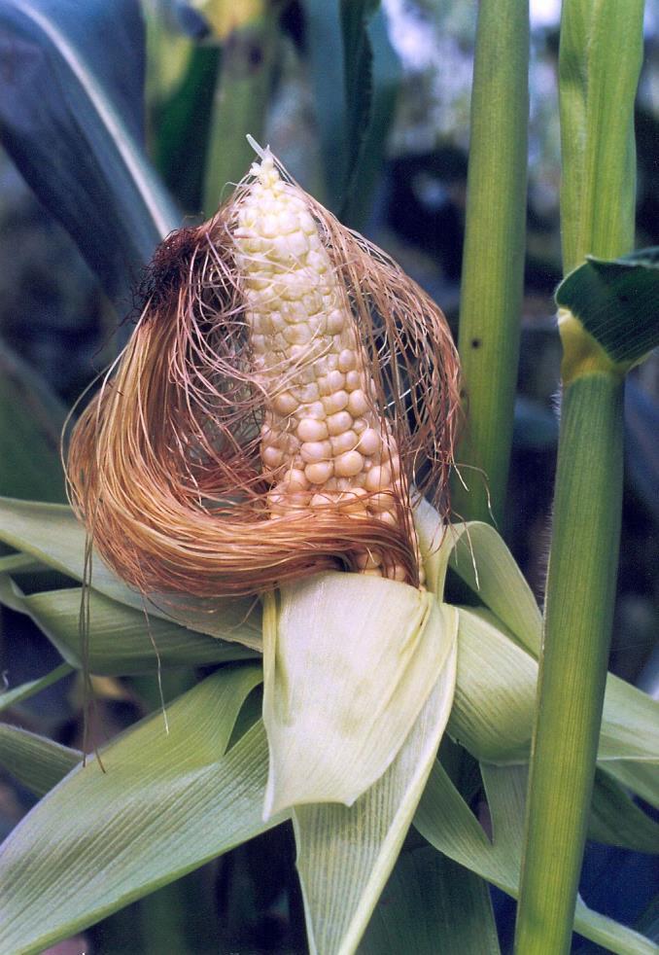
camera depth of the green stalk near [238, 105]:
44.5 centimeters
foreground pick, the corn leaf near [345, 683] vs the point at [246, 58]:
the corn leaf near [345, 683]
the point at [321, 368] vs the point at [60, 59] closest:
the point at [321, 368]
the corn cob near [266, 407] depth estimate:
36.2 centimeters
camera range to the point at [502, 113]:
36.7 centimeters
